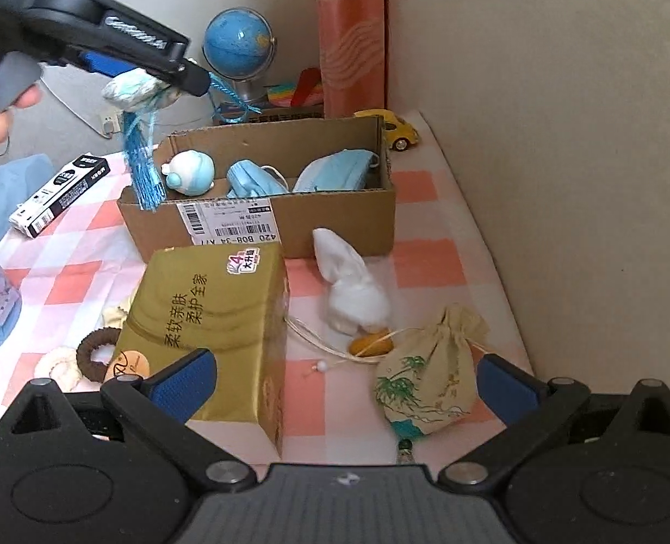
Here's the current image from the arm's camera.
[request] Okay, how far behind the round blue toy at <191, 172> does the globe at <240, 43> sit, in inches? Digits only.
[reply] 23
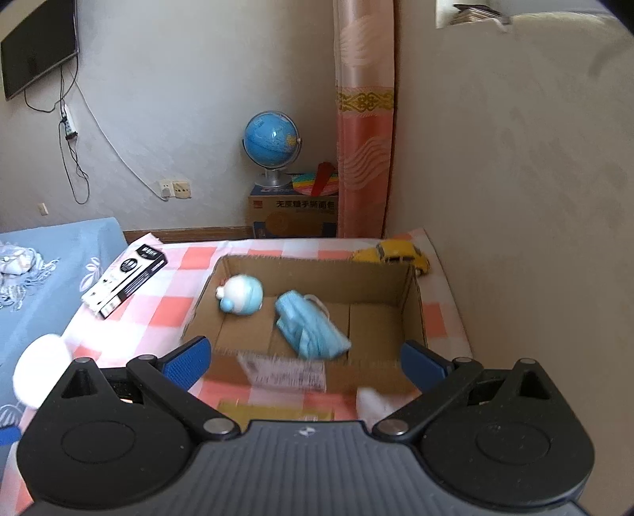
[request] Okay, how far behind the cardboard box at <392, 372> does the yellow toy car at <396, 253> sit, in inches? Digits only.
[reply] 6
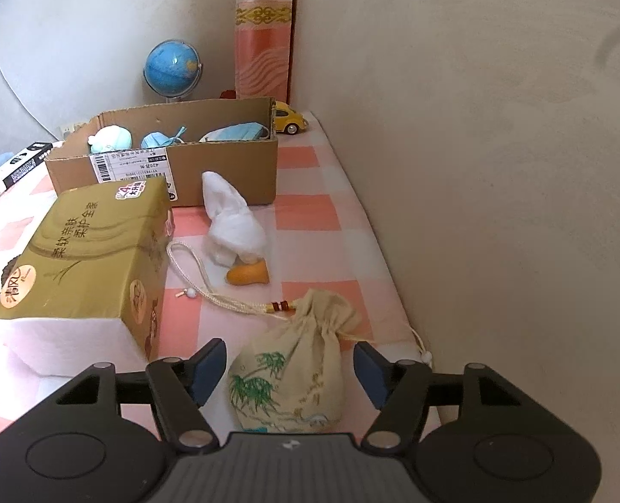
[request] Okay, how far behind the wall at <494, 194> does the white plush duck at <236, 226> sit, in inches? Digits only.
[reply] 3
